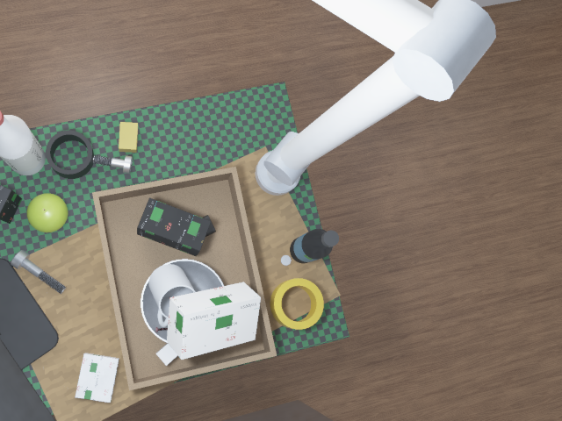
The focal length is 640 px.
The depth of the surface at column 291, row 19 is 2.41m.
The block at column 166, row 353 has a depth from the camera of 1.30m.
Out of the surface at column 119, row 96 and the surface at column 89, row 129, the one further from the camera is the surface at column 119, row 96.
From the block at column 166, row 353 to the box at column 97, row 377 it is 0.14m.
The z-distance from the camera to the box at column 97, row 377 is 1.27m.
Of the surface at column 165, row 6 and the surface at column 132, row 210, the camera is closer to the surface at column 132, row 210.
